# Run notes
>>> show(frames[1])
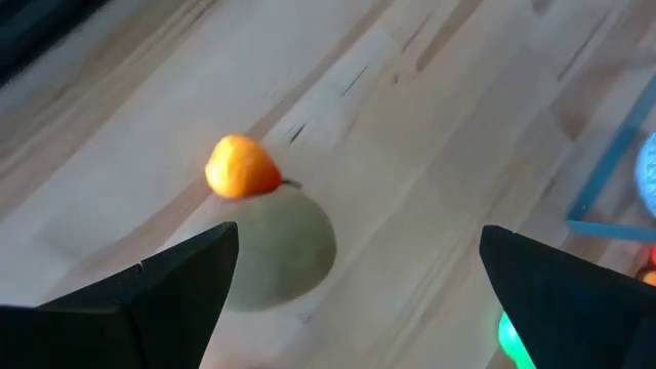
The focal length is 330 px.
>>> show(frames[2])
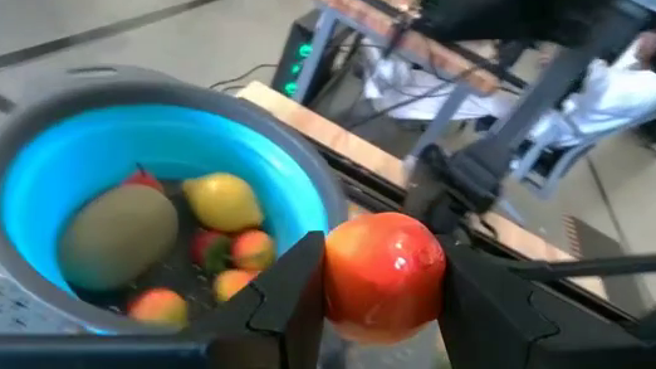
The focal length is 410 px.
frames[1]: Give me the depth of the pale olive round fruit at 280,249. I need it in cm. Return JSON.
{"value_cm": 14.0}
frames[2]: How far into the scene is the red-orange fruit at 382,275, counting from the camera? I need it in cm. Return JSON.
{"value_cm": 8.4}
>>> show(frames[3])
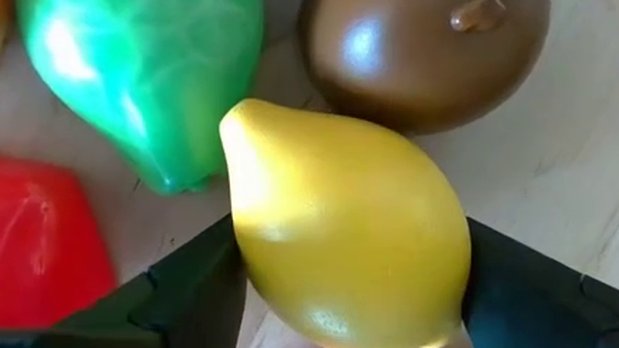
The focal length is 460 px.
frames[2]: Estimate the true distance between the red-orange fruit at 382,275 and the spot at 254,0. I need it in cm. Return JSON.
{"value_cm": 373.0}
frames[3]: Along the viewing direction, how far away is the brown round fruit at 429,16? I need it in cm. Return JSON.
{"value_cm": 8.2}
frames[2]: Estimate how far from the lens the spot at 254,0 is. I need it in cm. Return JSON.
{"value_cm": 342.0}
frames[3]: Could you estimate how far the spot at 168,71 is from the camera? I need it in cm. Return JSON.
{"value_cm": 8.3}
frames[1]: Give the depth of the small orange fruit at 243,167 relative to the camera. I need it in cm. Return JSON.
{"value_cm": 15.3}
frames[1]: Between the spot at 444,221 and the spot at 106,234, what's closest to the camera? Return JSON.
{"value": "spot at 106,234"}
